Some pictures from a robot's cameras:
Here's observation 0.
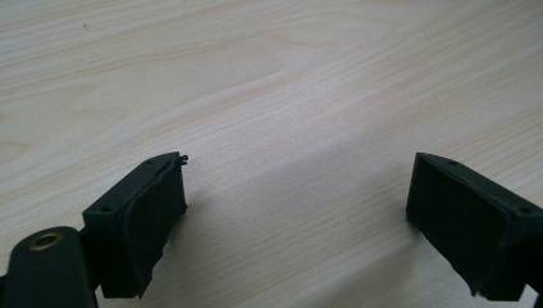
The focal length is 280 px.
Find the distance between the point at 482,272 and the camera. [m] 0.062 metres
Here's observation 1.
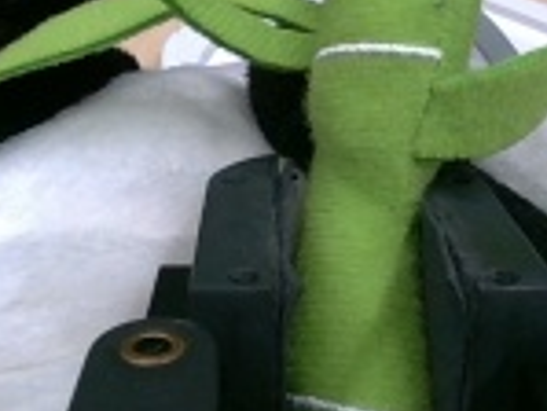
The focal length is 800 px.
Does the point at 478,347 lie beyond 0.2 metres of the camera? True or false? False
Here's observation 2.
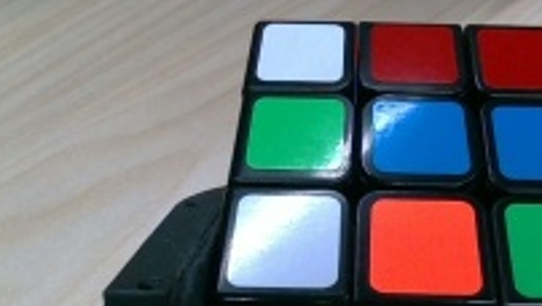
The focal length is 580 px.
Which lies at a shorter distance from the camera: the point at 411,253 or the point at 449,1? The point at 411,253
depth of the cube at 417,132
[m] 0.084 metres
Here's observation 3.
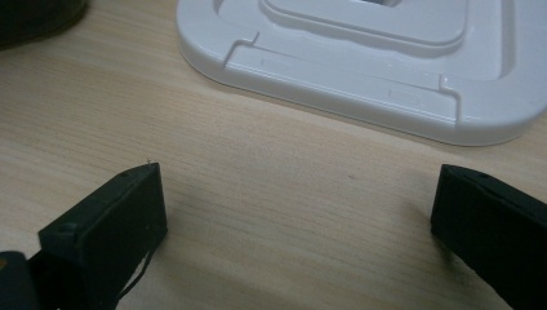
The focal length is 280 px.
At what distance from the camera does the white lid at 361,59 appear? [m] 0.122 metres
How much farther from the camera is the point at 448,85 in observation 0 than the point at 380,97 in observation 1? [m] 0.040 metres
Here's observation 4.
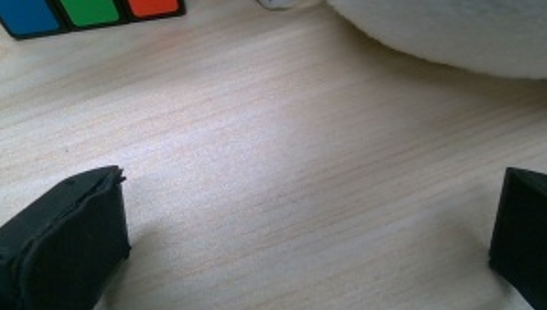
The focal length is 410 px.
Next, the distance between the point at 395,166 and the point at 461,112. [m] 0.028 metres
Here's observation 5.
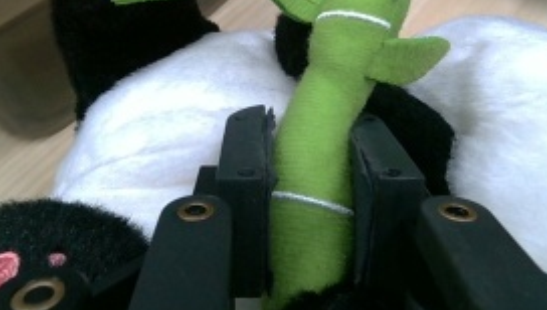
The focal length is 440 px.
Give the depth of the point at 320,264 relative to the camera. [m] 0.083 metres
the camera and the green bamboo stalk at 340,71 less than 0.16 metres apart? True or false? True
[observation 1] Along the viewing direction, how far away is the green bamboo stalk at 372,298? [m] 0.090 metres
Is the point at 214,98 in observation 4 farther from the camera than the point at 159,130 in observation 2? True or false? False
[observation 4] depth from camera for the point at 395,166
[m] 0.110 metres
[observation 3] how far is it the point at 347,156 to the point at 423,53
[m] 0.060 metres
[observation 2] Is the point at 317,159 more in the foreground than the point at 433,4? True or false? True
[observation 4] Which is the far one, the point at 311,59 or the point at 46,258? The point at 311,59
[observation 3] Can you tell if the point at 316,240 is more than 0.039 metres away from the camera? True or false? True
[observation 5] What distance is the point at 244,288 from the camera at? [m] 0.078 metres
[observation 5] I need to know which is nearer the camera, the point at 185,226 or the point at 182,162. The point at 185,226
